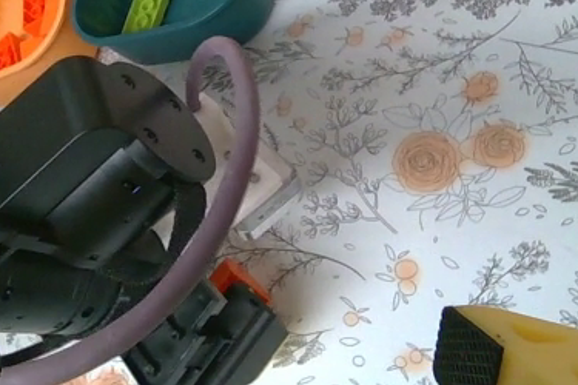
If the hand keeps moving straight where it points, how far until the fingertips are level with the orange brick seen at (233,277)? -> ~0.187 metres.
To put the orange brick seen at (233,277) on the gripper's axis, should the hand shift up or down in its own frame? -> Down.
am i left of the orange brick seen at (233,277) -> Yes.
